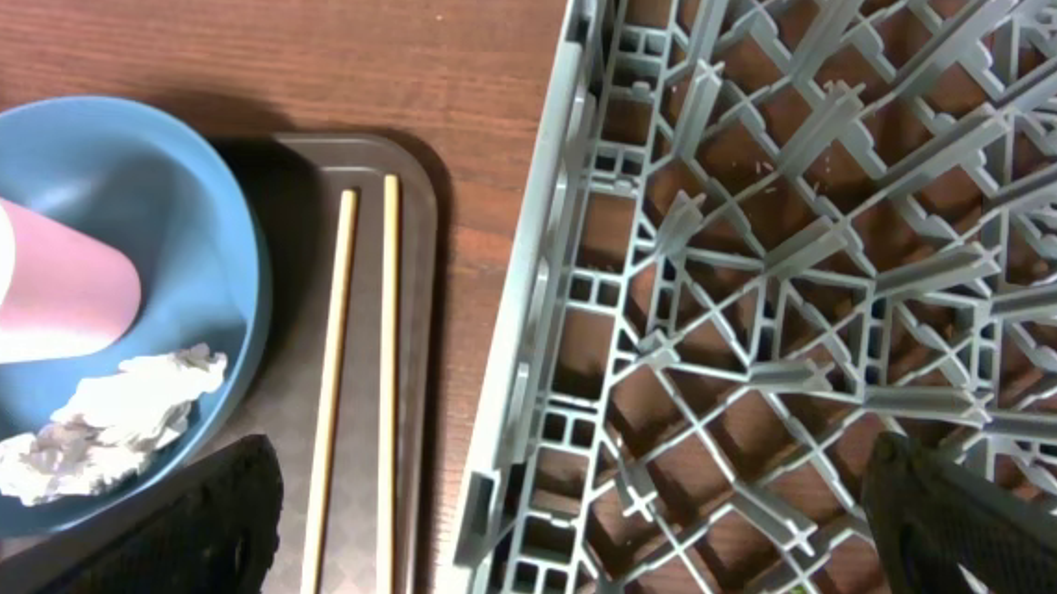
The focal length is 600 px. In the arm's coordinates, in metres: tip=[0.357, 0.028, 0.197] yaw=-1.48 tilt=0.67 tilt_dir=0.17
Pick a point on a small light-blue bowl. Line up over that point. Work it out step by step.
Small light-blue bowl: pixel (97, 162)
Where the gripper would land: (586, 434)
Offset right in the image ~ -0.258 m
Offset up in the image ~ 0.136 m
Image right, in the arm's axes = (cos(yaw), sin(yaw)) = (cos(-1.48), sin(-1.48)) = (0.091, -0.996)
Image up, in the arm's axes = (-sin(yaw), cos(yaw)) = (0.996, 0.091)
Move = offset right * image right + offset up * image up = -0.258 * (0.091, -0.996) + 0.136 * (0.996, 0.091) = (0.112, 0.269) m
New position = tip + move = (0.357, 0.028) + (0.112, 0.269) = (0.469, 0.297) m
Length of the move = sqrt(0.112**2 + 0.269**2) = 0.291 m
Lined up already (within 0.02 m)? 0.291 >= 0.02, so no
